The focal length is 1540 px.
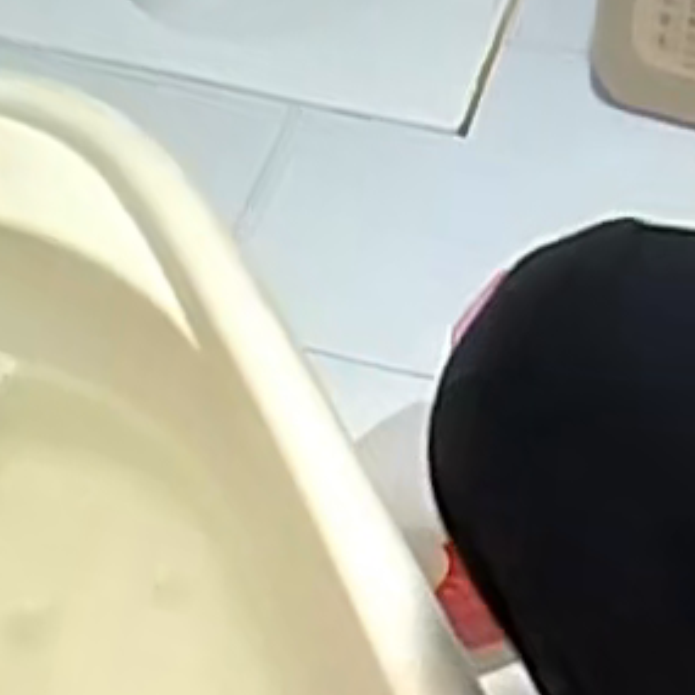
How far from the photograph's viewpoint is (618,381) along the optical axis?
41.6cm

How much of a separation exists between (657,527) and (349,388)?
1.620 ft

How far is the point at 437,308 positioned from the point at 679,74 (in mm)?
225

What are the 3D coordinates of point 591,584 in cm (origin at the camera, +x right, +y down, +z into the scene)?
(6.7, 6.4, 42.4)

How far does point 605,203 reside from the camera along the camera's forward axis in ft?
3.48

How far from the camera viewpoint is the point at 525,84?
3.365ft

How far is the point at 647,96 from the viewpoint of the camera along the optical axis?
1012 millimetres

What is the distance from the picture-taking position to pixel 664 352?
0.41 meters

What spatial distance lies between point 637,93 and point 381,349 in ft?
0.80

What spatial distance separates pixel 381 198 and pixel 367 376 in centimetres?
18.1

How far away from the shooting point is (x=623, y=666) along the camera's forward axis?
0.42m

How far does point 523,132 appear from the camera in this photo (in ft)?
3.41

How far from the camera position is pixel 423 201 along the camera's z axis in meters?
1.05

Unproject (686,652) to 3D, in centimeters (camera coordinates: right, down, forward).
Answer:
(9.2, 8.2, 42.1)

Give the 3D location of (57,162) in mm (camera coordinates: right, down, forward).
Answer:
(-143, -92, 760)

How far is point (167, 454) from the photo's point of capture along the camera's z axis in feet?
2.71

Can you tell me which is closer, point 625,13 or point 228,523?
point 228,523

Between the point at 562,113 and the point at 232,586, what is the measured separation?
1.334ft

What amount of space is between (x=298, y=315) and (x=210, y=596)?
0.28 meters
